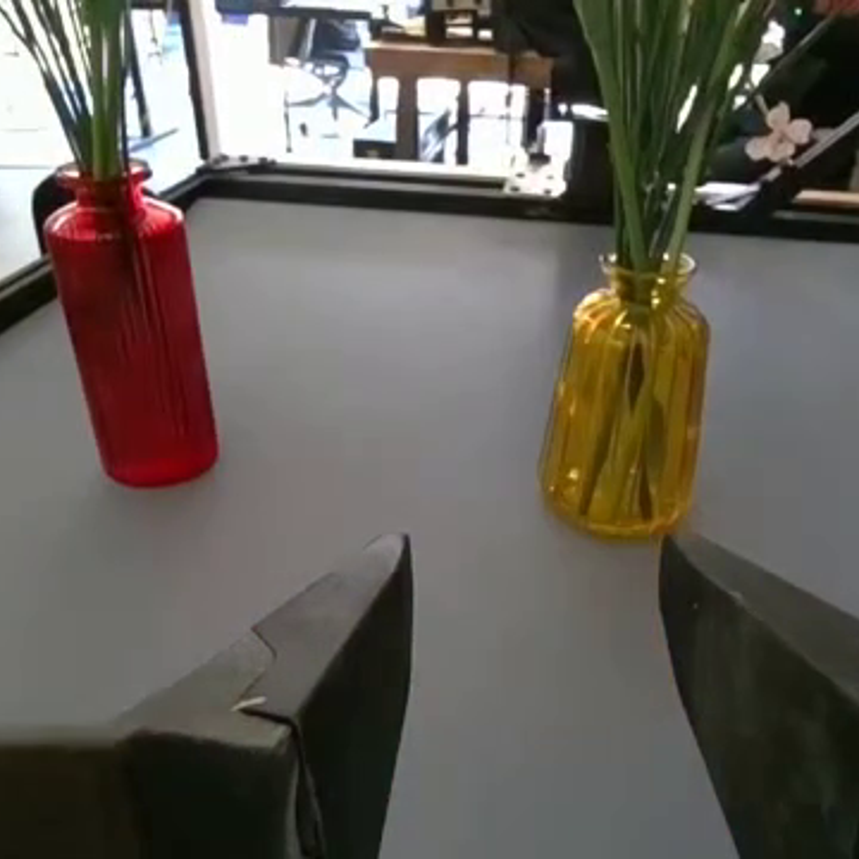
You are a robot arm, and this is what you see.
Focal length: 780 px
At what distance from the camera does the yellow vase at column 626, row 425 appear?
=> Approx. 30.3 cm
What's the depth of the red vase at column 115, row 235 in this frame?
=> Approx. 29.6 cm
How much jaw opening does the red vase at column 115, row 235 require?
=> Approx. 5.0 cm
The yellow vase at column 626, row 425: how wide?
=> Approx. 5.8 cm
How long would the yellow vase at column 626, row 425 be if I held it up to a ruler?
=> Approx. 10.7 cm
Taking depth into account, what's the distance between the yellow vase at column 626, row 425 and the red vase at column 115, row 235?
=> Approx. 21.1 cm
